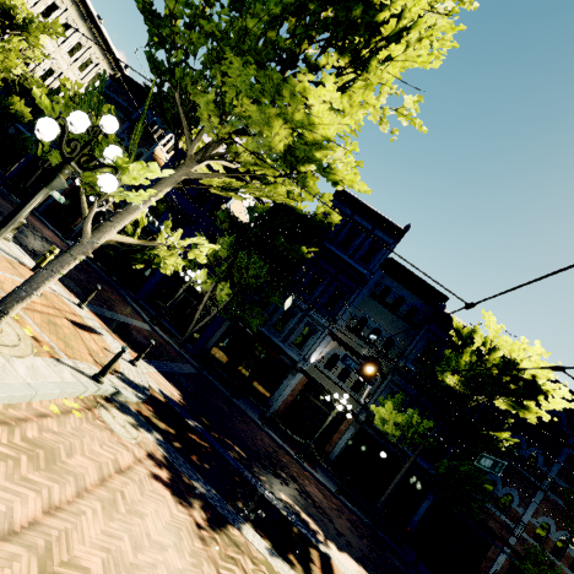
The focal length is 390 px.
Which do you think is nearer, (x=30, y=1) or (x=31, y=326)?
(x=31, y=326)

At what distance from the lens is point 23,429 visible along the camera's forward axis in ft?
16.6

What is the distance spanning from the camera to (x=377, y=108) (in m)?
6.39

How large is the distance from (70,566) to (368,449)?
68.9 ft

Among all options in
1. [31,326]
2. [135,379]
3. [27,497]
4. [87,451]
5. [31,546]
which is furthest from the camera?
[135,379]

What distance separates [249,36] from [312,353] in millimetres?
20403

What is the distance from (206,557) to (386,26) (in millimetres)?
8281

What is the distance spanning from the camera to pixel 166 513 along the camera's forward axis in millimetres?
6102

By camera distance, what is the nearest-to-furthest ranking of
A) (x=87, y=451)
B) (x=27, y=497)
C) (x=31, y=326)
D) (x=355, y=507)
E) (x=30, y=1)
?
(x=27, y=497) < (x=87, y=451) < (x=31, y=326) < (x=355, y=507) < (x=30, y=1)

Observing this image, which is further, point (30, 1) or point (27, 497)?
point (30, 1)

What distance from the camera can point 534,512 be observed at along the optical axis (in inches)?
883

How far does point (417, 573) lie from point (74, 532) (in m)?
17.7

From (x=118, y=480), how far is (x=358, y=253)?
21471mm

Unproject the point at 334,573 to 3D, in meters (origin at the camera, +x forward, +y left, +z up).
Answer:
(9.65, -1.03, -6.49)

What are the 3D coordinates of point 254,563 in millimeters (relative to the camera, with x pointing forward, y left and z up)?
(6994, 583, -4622)

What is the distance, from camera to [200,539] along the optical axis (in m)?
6.27

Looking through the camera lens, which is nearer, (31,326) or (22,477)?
(22,477)

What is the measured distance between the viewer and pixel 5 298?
6219 millimetres

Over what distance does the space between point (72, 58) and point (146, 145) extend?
391 inches

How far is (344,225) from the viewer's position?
25685 millimetres

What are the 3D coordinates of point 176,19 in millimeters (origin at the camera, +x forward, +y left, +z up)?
(5053, 1541, 3721)

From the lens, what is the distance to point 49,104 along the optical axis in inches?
199

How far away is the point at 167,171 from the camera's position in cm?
513
